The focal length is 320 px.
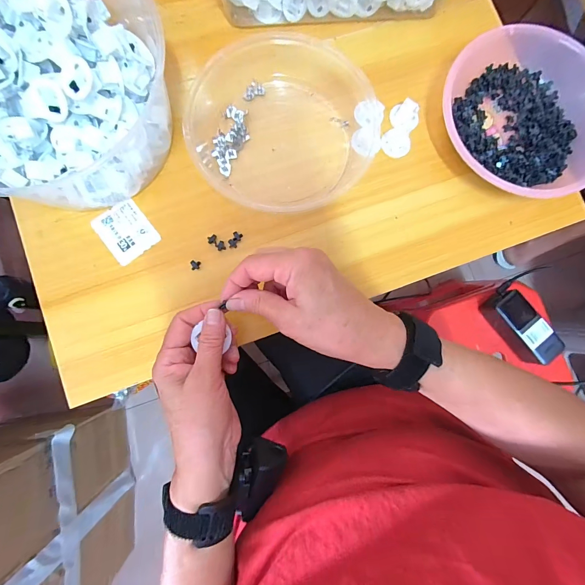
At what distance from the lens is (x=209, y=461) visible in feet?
0.762

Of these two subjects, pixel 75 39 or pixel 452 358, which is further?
pixel 75 39

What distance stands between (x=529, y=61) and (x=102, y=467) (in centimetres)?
100.1

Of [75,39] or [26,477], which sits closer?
[75,39]

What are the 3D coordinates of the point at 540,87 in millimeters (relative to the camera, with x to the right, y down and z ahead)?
(294, -243, 375)

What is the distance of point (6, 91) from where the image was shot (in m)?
0.283

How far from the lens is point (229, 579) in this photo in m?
0.250

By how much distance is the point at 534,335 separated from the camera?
54.0 cm

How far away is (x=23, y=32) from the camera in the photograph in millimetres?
277

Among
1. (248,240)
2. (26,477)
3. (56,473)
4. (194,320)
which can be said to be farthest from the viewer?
(56,473)

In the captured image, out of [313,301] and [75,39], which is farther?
[75,39]

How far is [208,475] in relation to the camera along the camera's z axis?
233 mm

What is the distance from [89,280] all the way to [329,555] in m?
0.323

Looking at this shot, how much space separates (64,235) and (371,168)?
1.107ft

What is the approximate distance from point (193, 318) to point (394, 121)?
0.312 meters

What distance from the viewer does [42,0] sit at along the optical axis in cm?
25.0

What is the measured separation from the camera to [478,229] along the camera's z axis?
14.34 inches

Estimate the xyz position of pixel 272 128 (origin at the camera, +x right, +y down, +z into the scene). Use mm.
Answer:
(-23, -184, 355)

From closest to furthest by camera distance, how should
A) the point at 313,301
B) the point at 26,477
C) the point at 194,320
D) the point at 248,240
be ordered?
the point at 313,301
the point at 194,320
the point at 248,240
the point at 26,477

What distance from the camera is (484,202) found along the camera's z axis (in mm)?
363

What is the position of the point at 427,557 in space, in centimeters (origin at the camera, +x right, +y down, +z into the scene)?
(8.2, 16.1, 19.3)

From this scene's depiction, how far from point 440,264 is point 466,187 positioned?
0.305 ft

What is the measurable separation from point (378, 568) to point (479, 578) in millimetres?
59
